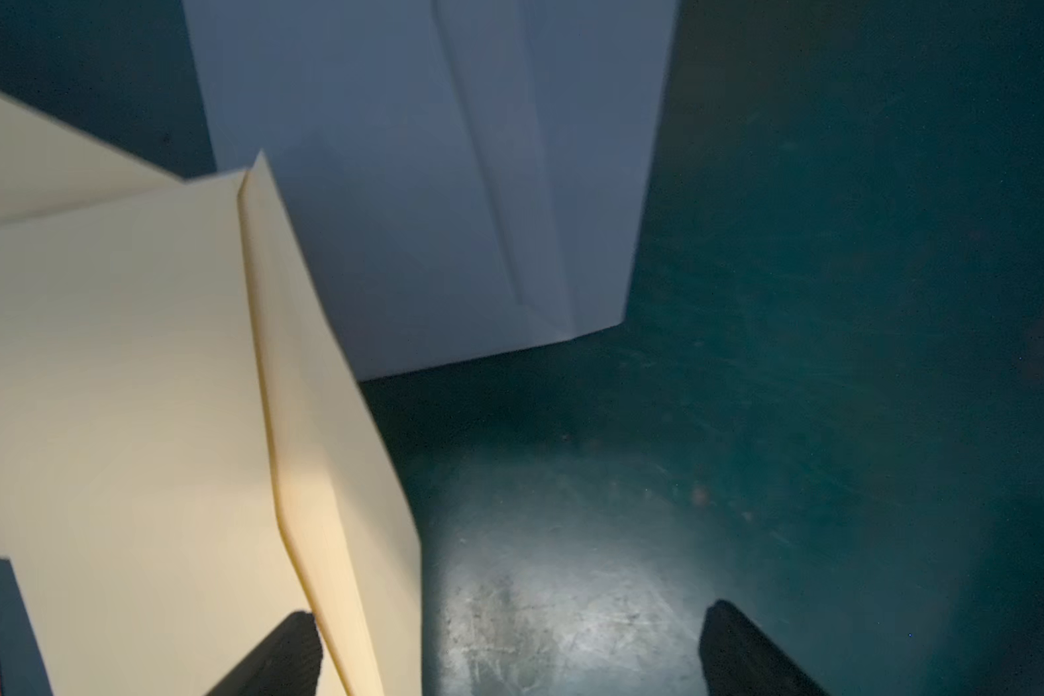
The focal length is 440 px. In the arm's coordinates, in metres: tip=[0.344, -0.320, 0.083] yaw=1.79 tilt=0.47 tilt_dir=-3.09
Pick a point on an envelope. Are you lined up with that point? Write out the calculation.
Envelope: pixel (84, 382)
Spot straight below the gripper: (490, 503)
Offset right in the picture ≈ -0.139 m
Offset up in the picture ≈ 0.044 m
Picture right, in the arm's axes = (cos(yaw), sin(yaw)) = (cos(1.79), sin(1.79)) = (-0.217, 0.976)
Picture up, in the arm's axes = (-sin(yaw), cos(yaw)) = (-0.976, -0.217)
Move = offset right × picture right + offset up × picture up = -0.139 × (-0.217, 0.976) + 0.044 × (-0.976, -0.217) = (-0.013, -0.145) m
Target = tip + move = (0.344, -0.320) + (-0.013, -0.145) = (0.331, -0.465) m
Distance to move = √((-0.013)² + (-0.145)²) = 0.146 m
Lined up (within 0.02 m)? 0.146 ≥ 0.02, so no
